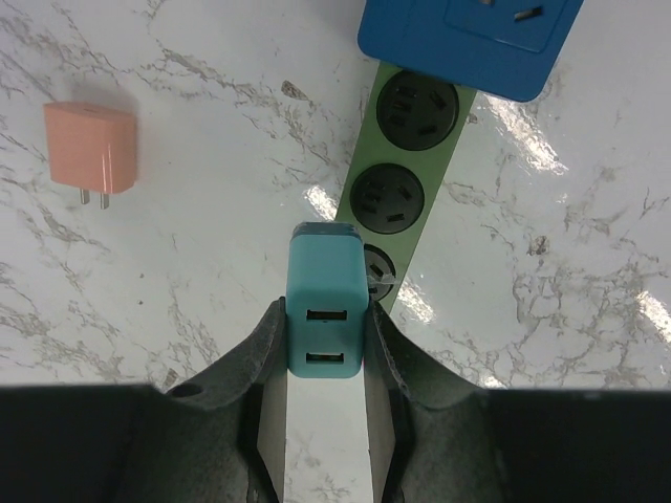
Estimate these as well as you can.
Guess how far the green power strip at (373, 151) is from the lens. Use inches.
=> 7.8 inches.
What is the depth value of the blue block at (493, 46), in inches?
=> 4.7 inches.
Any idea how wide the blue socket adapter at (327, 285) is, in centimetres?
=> 2.5 centimetres.
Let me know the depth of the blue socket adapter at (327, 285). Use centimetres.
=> 12.6 centimetres.
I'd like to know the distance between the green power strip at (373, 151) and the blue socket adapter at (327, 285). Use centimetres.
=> 9.5 centimetres.
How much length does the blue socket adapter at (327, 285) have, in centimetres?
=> 5.5 centimetres.
